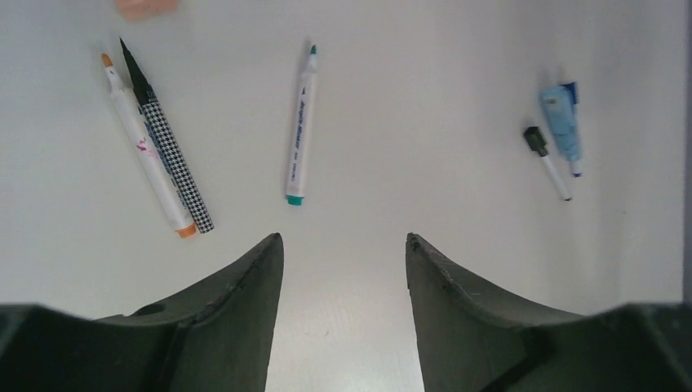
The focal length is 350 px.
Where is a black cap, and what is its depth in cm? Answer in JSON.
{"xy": [534, 139], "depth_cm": 34.8}
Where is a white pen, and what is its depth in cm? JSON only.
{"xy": [308, 77], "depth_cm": 24.4}
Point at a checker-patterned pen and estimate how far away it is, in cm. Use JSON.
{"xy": [161, 135], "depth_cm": 20.7}
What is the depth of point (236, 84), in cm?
22.7
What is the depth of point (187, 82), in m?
0.214
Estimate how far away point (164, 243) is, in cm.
22.0
